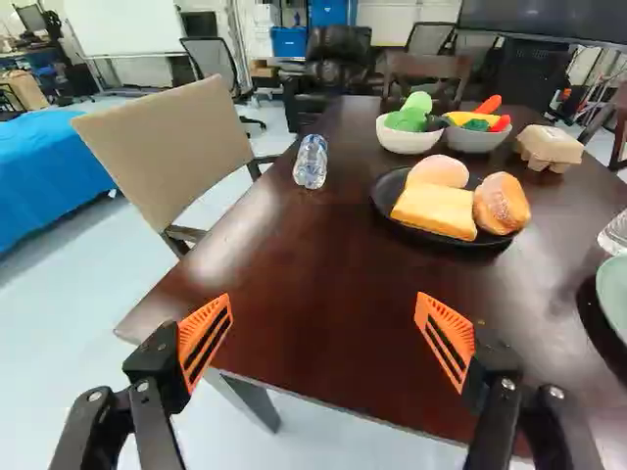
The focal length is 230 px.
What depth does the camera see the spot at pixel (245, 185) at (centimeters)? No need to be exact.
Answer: 190 centimeters
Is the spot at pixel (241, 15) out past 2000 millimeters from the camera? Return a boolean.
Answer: true
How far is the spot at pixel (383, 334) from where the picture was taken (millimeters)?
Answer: 248 millimeters
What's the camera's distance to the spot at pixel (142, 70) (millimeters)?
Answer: 4034 millimeters
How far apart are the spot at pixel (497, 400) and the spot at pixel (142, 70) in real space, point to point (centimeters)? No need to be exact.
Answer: 599 centimeters
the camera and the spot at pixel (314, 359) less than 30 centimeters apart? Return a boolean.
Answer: true
